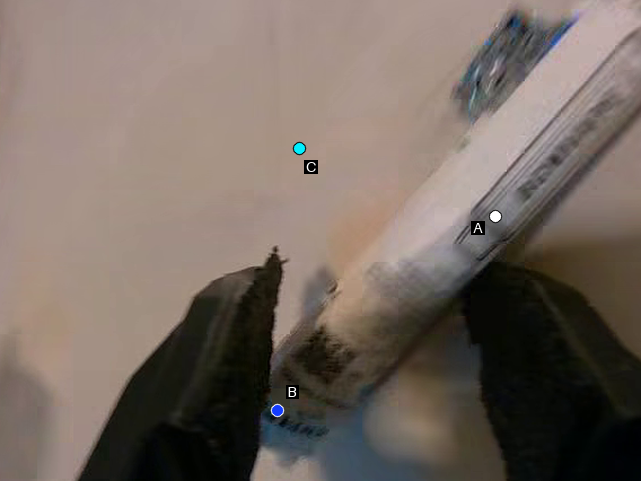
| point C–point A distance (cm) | 7.4 |
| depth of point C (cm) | 14.0 |
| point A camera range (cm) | 8.1 |
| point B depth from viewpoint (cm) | 10.0 |
